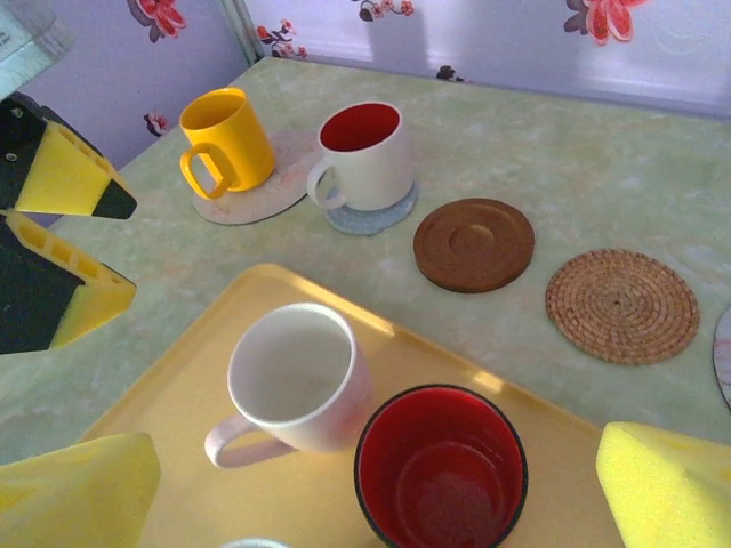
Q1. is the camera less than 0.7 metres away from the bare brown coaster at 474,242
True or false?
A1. true

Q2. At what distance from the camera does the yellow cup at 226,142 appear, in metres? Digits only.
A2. 0.486

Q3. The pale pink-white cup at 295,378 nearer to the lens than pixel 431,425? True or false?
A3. false

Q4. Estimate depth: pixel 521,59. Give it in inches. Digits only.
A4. 22.0

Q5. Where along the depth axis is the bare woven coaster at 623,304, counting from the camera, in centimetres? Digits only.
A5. 34.7

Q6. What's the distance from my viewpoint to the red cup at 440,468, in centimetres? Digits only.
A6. 29.9

